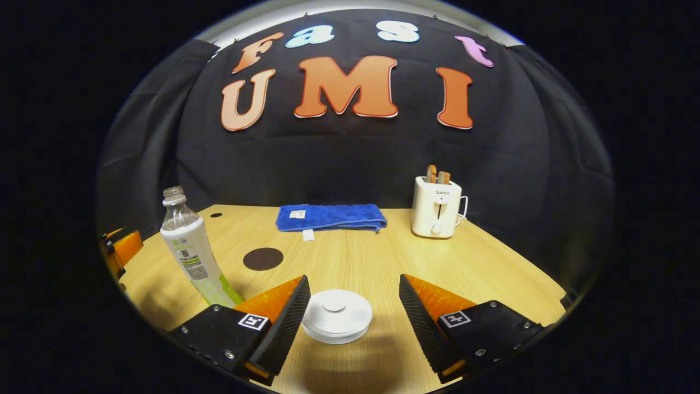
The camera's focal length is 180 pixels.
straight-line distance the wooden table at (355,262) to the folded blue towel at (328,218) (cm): 23
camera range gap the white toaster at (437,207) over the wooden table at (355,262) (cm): 8
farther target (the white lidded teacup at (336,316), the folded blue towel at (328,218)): folded blue towel
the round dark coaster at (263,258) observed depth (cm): 33
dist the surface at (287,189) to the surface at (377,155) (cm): 37
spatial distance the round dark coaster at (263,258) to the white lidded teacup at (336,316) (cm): 26
